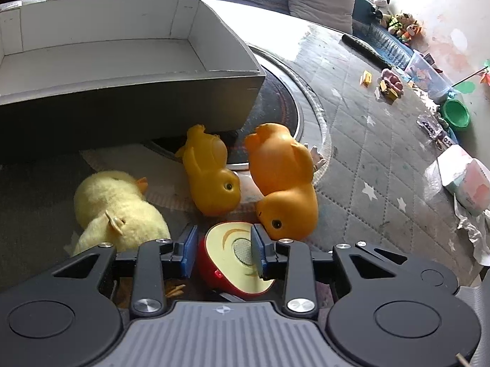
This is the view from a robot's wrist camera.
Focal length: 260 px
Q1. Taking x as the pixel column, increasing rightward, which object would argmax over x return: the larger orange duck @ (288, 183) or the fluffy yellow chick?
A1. The larger orange duck.

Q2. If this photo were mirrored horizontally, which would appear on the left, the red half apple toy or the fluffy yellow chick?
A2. The red half apple toy.

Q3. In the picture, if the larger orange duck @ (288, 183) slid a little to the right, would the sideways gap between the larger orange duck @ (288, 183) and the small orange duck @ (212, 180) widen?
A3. Yes.

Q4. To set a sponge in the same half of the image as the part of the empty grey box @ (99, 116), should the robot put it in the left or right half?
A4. Left.

